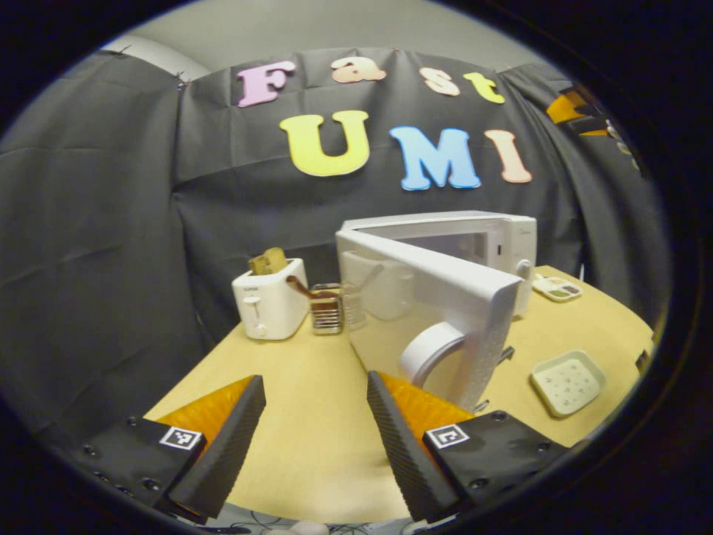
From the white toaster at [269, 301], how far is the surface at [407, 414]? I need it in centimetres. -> 45.7 cm.
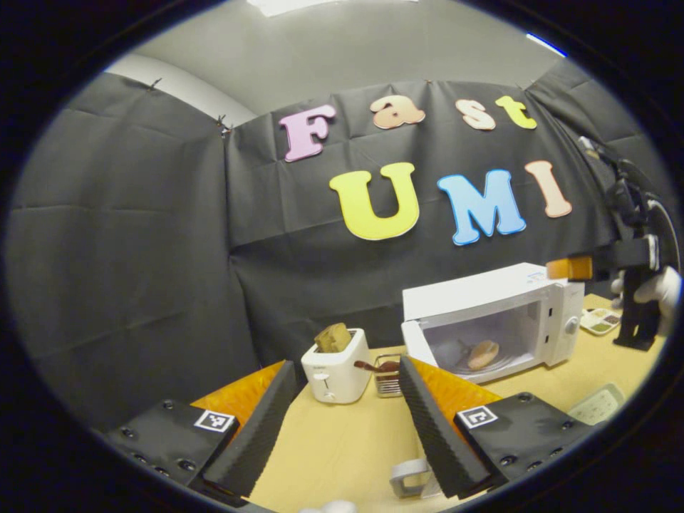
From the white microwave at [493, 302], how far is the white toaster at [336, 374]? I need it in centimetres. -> 39.3 cm.
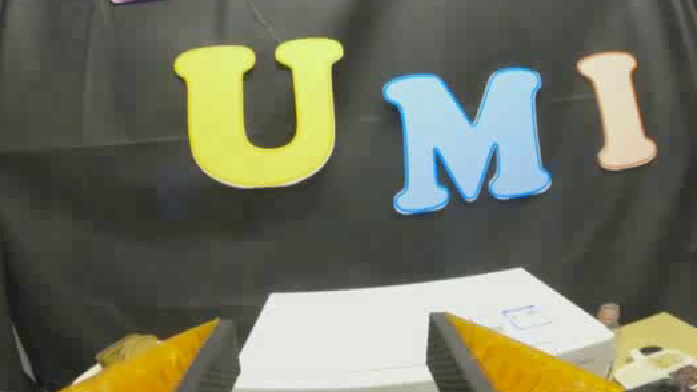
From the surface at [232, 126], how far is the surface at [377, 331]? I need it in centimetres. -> 53.2 cm.
